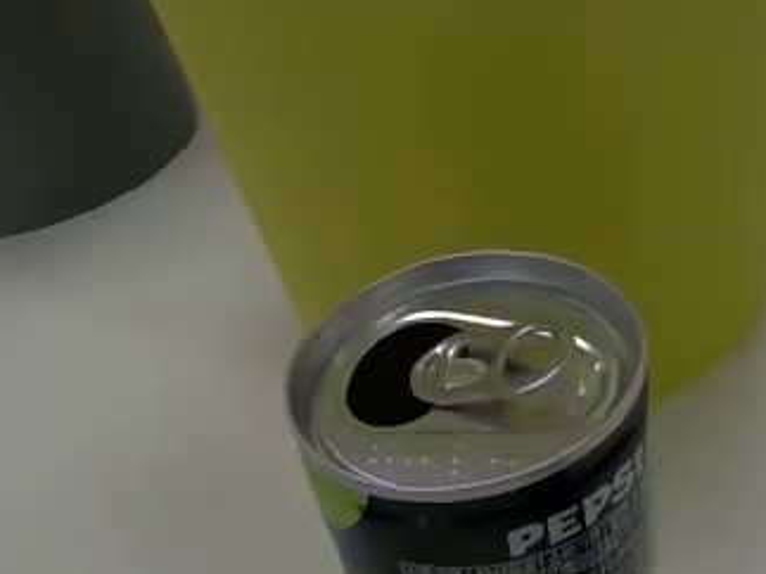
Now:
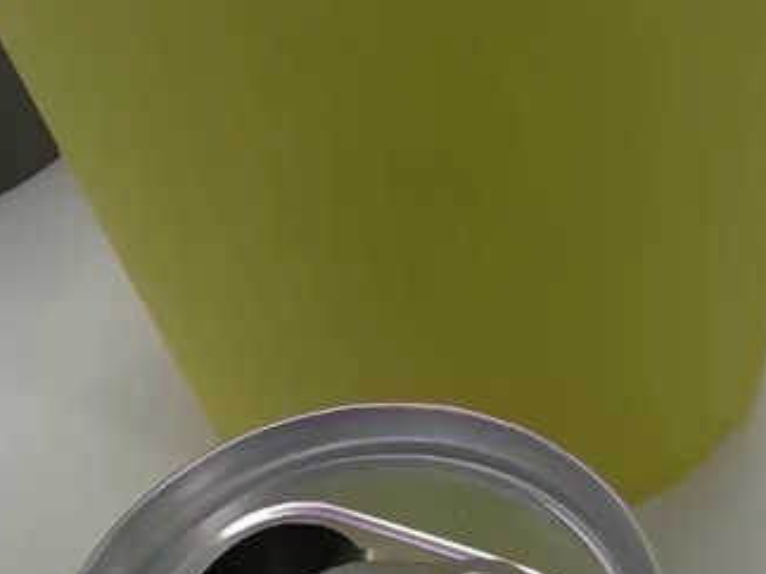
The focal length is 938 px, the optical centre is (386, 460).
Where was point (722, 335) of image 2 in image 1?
[723, 254]
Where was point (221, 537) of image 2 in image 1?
[374, 335]
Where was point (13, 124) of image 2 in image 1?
[134, 131]
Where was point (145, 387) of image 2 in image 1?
[261, 334]
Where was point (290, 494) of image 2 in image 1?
[415, 311]
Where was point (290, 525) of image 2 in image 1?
[416, 326]
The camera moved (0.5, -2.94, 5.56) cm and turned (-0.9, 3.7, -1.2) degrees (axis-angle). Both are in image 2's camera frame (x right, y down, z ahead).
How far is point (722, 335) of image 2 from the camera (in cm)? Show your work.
Match in image 1: (723, 254)
Lens distortion: small
With the camera's turn undone = (723, 254) rotated by (0.9, -3.7, 1.2) degrees = (661, 249)
Parallax in y = 249 - 335 = -86 px
Pixels from centre = 249 - 460 = -211 px
Depth = (focal length * move down - pixels from centre * move ahead) / parallax = (938 * (-2.94) - (-211) * 5.56) / (-86) = (-2757.72 - (-1173.16)) / (-86) = -1584.56 / (-86) = 18.4 cm
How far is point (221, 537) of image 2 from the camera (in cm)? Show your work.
Match in image 1: (374, 335)
Lens distortion: small
With the camera's turn undone = (374, 335) rotated by (0.9, -3.7, 1.2) degrees = (316, 319)
Parallax in y = 319 - 537 = -218 px
Pixels from centre = 319 - 460 = -141 px
Depth = (focal length * move down - pixels from centre * move ahead) / parallax = (938 * (-2.94) - (-141) * 5.56) / (-218) = (-2757.72 - (-783.96)) / (-218) = -1973.76 / (-218) = 9.1 cm
